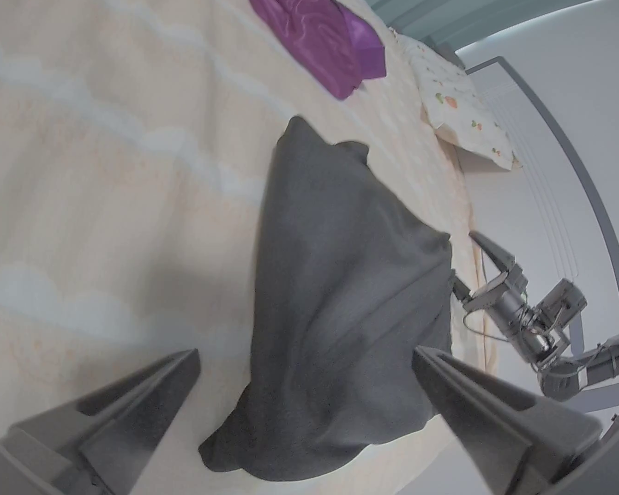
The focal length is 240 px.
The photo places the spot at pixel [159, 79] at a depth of 92mm.
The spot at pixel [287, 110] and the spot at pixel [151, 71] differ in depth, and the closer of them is the spot at pixel [151, 71].
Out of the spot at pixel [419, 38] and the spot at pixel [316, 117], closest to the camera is the spot at pixel [316, 117].
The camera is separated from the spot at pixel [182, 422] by 74mm.
